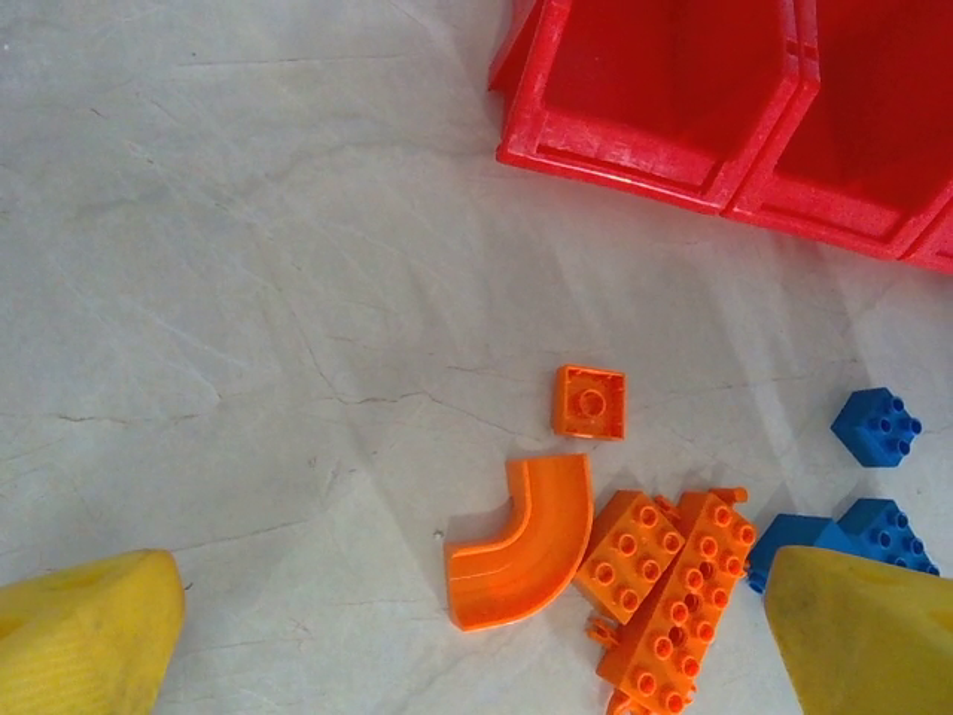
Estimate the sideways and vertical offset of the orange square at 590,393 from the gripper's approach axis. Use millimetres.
56 millimetres right, then 61 millimetres down.
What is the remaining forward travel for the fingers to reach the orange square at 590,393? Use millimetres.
Approx. 168 millimetres.
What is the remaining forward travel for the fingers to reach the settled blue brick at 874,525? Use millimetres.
Approx. 163 millimetres.
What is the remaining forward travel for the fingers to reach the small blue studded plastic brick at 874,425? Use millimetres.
Approx. 192 millimetres.
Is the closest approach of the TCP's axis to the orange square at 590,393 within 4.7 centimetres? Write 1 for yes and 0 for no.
0
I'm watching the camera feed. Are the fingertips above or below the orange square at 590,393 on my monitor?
Below.
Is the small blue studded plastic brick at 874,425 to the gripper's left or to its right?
Right.
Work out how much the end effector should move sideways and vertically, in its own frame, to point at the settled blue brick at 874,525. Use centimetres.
21.0 centimetres right, then 13.6 centimetres down.
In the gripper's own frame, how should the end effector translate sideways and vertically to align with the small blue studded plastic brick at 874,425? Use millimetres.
215 millimetres right, then 94 millimetres down.
